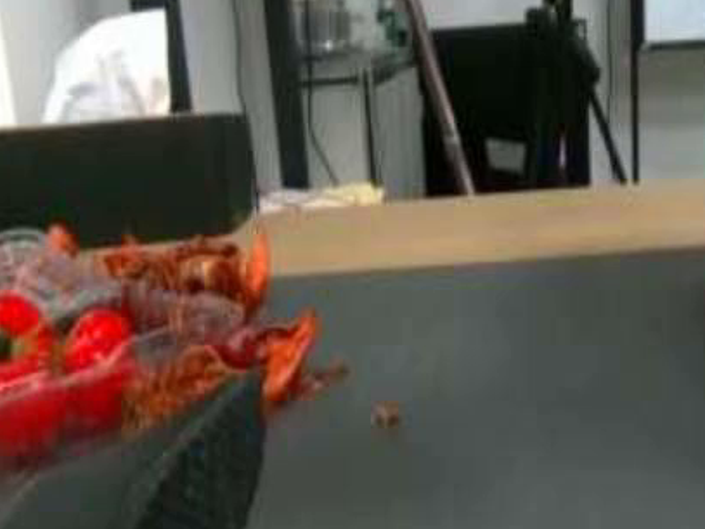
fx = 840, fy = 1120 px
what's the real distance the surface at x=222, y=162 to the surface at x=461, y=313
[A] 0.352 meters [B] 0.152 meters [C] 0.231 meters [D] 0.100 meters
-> [A] 0.352 meters
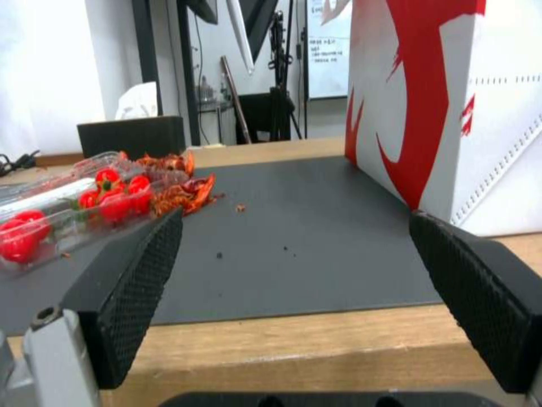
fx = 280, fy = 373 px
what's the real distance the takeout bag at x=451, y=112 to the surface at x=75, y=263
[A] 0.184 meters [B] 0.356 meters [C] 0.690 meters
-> [B] 0.356 meters
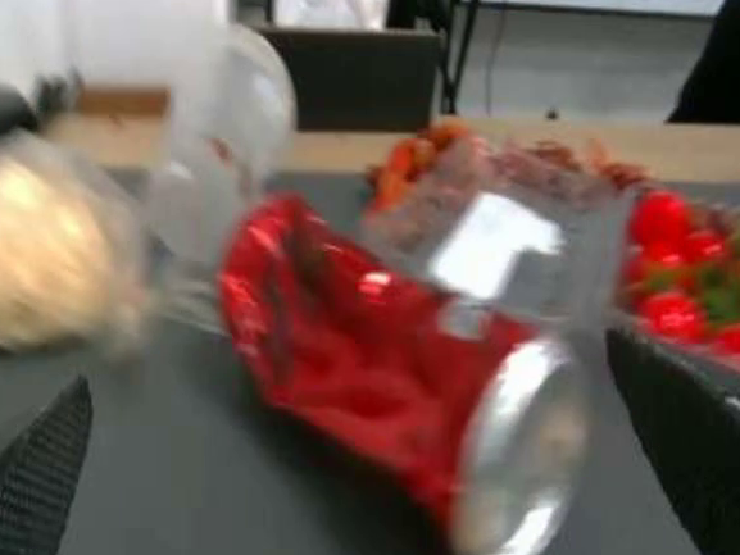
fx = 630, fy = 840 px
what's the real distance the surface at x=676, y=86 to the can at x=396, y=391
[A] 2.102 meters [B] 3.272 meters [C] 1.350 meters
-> [B] 3.272 meters
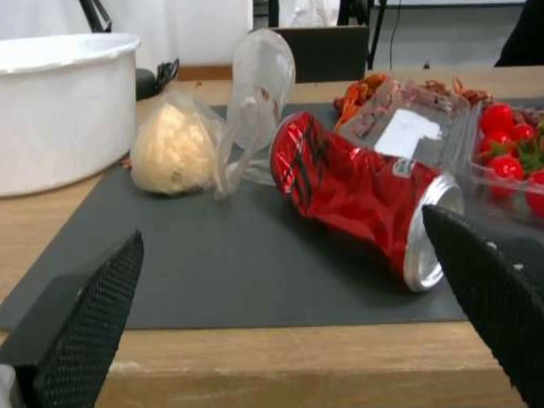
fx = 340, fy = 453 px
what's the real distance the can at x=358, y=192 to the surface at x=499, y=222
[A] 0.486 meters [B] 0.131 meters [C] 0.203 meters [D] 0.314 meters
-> [B] 0.131 meters
